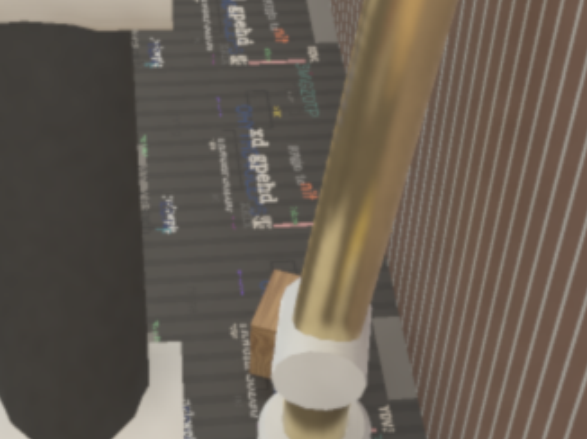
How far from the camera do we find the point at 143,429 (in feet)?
2.35

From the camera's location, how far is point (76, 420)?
2.275ft

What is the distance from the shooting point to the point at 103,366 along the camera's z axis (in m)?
0.68

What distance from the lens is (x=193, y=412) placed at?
2.947 feet

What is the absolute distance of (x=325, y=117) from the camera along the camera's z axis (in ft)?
3.65

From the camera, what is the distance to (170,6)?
20.86 inches

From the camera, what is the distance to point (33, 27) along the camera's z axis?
54.0cm

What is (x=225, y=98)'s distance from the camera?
1123mm

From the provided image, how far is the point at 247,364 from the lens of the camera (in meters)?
0.93
